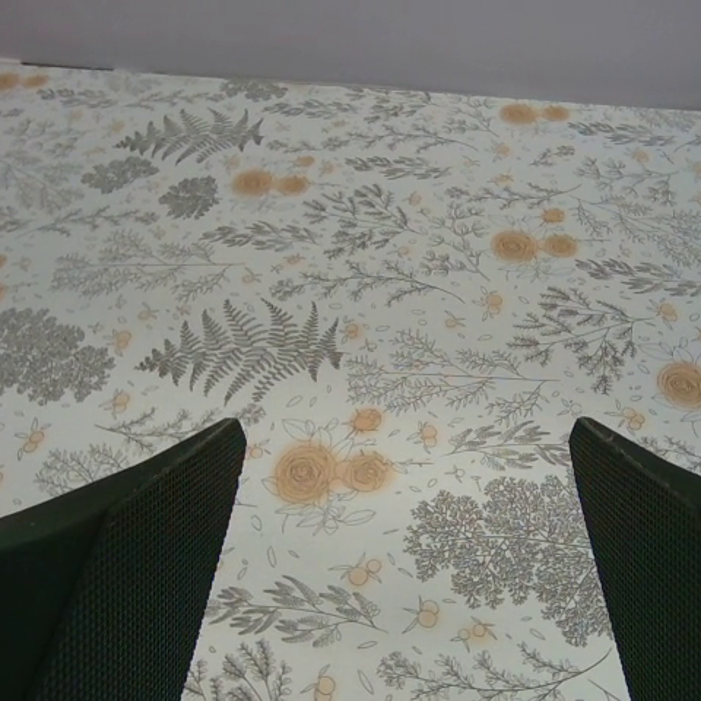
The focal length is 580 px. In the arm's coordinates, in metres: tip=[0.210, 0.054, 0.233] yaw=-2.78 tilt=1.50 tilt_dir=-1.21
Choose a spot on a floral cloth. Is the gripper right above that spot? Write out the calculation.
Floral cloth: pixel (402, 281)
Going straight down, the gripper lands at: (420, 616)
Gap right in the picture ≈ -0.014 m
Gap up in the picture ≈ 0.261 m
Picture right, in the arm's axes = (cos(yaw), sin(yaw)) = (cos(-2.78), sin(-2.78)) = (-0.935, -0.354)
Picture up, in the arm's axes = (-sin(yaw), cos(yaw)) = (0.354, -0.935)
Move = gap right * picture right + gap up * picture up = -0.014 * (-0.935, -0.354) + 0.261 * (0.354, -0.935) = (0.105, -0.239) m
Goal = tip + move = (0.210, 0.054) + (0.105, -0.239) = (0.315, -0.185) m
Distance to move = sqrt(0.105^2 + (-0.239)^2) = 0.261 m
Lined up (within 0.02 m)? 0.261 >= 0.02, so no
